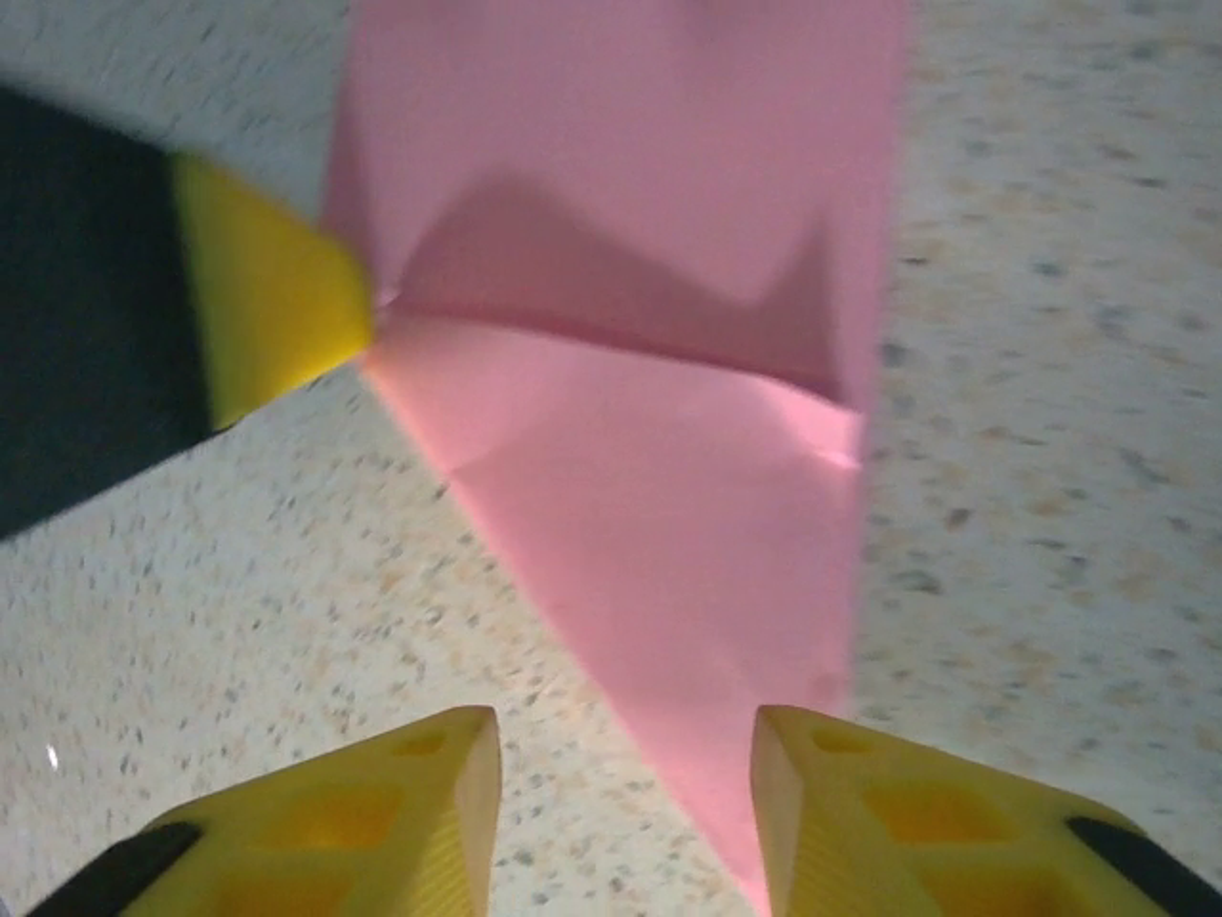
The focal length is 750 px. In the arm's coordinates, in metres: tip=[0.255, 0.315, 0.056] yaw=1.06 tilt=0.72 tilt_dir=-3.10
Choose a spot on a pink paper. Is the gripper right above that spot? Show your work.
Pink paper: at (613, 209)
Spot straight below the gripper: (731, 688)
Offset right in the picture ≈ -0.020 m
Offset up in the picture ≈ 0.093 m
Picture right, in the arm's axes = (cos(yaw), sin(yaw)) = (cos(1.06), sin(1.06)) = (0.489, 0.872)
Picture up, in the arm's axes = (-sin(yaw), cos(yaw)) = (-0.872, 0.489)
Move = offset right × picture right + offset up × picture up = -0.020 × (0.489, 0.872) + 0.093 × (-0.872, 0.489) = (-0.091, 0.028) m
New position = tip + move = (0.255, 0.315) + (-0.091, 0.028) = (0.164, 0.343) m
Length of the move = √((-0.091)² + 0.028²) = 0.095 m
Lined up (within 0.02 m)? 0.095 ≥ 0.02, so no
